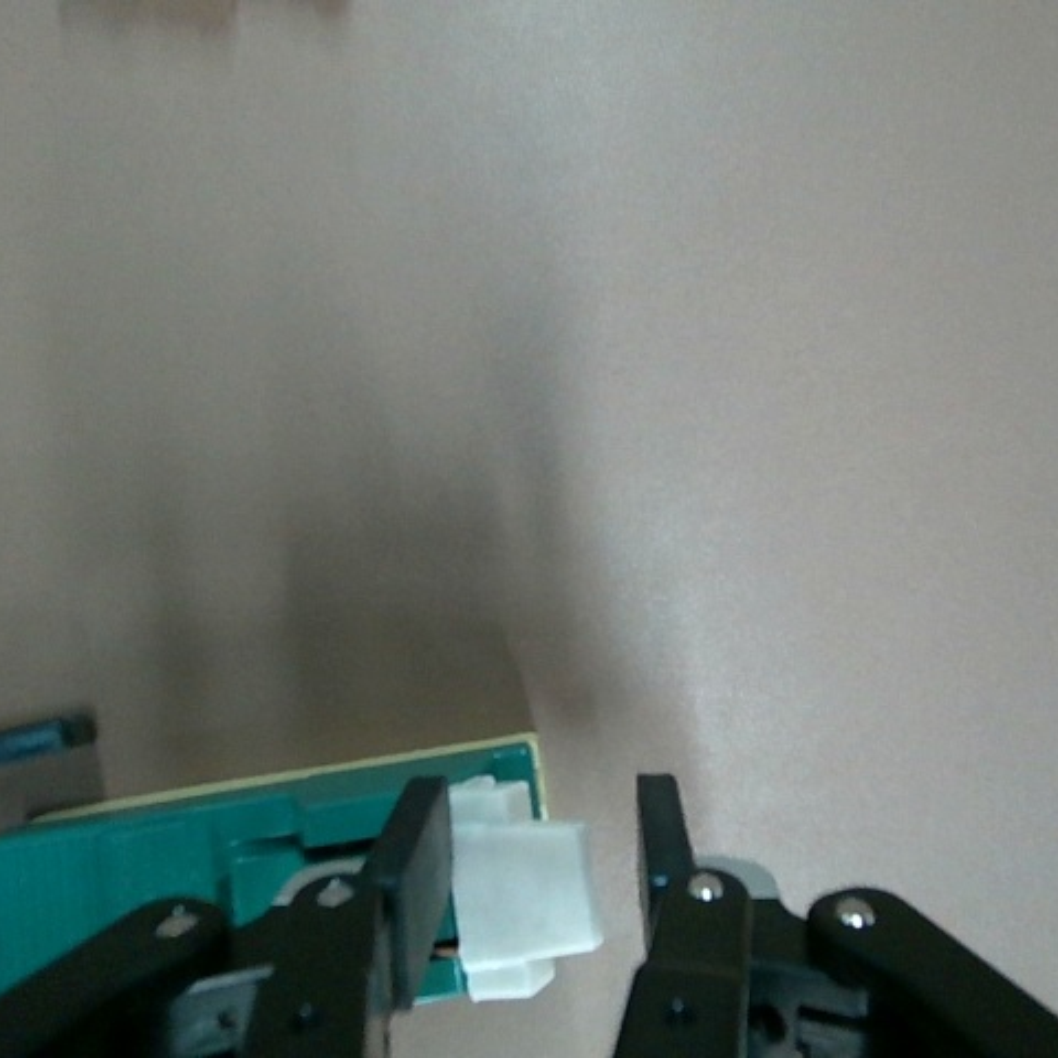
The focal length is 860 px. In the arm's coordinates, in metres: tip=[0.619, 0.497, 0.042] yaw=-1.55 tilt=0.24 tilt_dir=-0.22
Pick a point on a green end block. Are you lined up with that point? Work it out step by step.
Green end block: pixel (65, 876)
Where the gripper would land: (540, 842)
Offset right in the picture ≈ -0.099 m
Offset up in the picture ≈ -0.009 m
Picture right, in the arm's axes = (cos(yaw), sin(yaw)) = (cos(-1.55), sin(-1.55)) = (0.021, -1.000)
Picture up, in the arm's axes = (-sin(yaw), cos(yaw)) = (1.000, 0.021)
Move = offset right × picture right + offset up × picture up = -0.099 × (0.021, -1.000) + (-0.009) × (1.000, 0.021) = (-0.011, 0.099) m
Goal = tip + move = (0.619, 0.497) + (-0.011, 0.099) = (0.608, 0.596) m
Length of the move = √((-0.011)² + 0.099²) = 0.100 m
Lined up (within 0.02 m)? 0.100 ≥ 0.02, so no
